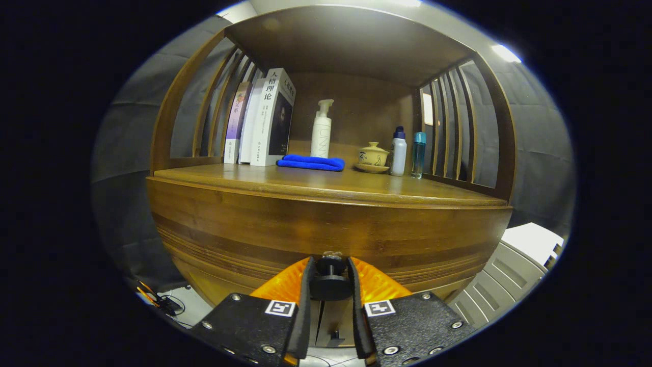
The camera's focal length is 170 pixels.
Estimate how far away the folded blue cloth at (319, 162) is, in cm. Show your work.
Actual span ≈ 13.9 cm
Edges: (279, 159), (344, 165)
Span in pixels = √((344 − 279)² + (165 − 159)²) = 65 px
Distance from the camera = focal length × actual span / span in pixels = 170 × 13.9 / 65 = 36.4 cm
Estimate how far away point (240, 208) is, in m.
0.13
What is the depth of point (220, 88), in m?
0.23
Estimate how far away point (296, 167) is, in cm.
33.5
